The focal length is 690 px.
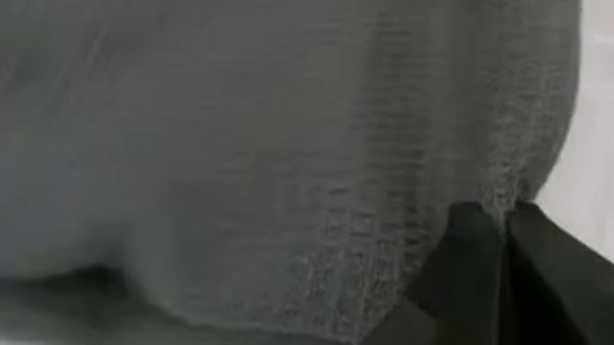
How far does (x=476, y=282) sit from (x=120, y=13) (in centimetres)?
11.5

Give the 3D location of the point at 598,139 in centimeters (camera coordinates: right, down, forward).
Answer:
(8.0, -0.9, 17.9)

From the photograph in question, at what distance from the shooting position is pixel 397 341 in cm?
6.5

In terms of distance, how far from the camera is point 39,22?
16.0 centimetres

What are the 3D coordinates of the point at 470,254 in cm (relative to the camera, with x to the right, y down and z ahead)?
(2.0, 1.0, 8.5)

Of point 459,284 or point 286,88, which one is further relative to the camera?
point 286,88

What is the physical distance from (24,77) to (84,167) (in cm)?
2.4

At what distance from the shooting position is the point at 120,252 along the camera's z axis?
0.146 metres

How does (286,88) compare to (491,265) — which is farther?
(286,88)

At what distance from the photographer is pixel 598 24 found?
19.3cm

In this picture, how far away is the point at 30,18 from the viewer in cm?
16.0

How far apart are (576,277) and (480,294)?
0.040 ft

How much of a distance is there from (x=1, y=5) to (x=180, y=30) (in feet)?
0.123

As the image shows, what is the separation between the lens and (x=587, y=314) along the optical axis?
67mm

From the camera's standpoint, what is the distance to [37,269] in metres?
0.146

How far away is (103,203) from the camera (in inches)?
5.79

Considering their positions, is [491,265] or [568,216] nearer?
[491,265]

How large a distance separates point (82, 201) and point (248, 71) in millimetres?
43

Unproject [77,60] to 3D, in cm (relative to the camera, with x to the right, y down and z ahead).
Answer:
(-4.8, -2.4, 15.8)

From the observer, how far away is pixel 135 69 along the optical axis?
159 millimetres

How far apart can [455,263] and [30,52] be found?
4.46 inches
